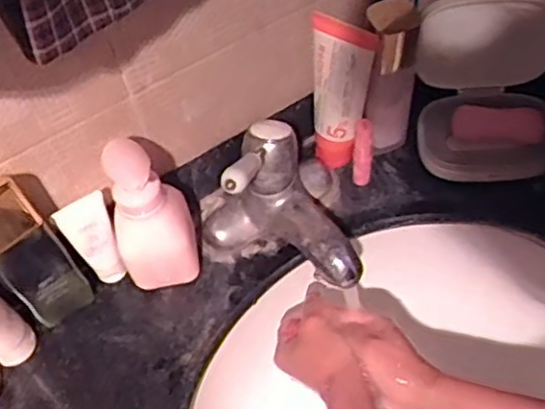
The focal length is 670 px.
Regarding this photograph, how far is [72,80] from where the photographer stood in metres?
0.466

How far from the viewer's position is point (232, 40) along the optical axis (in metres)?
0.528

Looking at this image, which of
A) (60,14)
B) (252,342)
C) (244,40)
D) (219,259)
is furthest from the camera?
(252,342)

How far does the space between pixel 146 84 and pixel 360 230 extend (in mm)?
241

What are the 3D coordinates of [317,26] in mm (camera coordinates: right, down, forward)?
(37, -146, 548)

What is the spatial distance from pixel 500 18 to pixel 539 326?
29.8 cm

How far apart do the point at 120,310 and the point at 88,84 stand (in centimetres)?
21.5

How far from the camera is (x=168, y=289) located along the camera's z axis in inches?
23.69

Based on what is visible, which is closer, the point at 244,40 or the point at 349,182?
the point at 244,40

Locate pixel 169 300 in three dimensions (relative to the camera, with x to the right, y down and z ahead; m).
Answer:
(-0.092, 0.086, 0.599)

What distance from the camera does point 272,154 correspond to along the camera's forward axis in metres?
0.549

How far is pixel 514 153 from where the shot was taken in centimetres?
62.9

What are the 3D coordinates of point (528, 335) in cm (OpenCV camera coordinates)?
(25.3, 13.0, 65.6)

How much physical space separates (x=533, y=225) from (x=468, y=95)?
0.456ft

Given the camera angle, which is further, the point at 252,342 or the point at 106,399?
the point at 252,342

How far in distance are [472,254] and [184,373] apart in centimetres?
29.4

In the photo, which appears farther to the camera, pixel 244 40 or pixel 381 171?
pixel 381 171

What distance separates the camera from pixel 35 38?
329 mm

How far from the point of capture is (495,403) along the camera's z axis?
0.502 meters

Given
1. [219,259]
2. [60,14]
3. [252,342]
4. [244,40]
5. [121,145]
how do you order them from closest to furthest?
[60,14]
[121,145]
[244,40]
[219,259]
[252,342]

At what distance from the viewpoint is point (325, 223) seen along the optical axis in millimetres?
555

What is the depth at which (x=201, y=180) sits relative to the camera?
24.40 inches

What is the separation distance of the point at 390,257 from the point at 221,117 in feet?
0.706
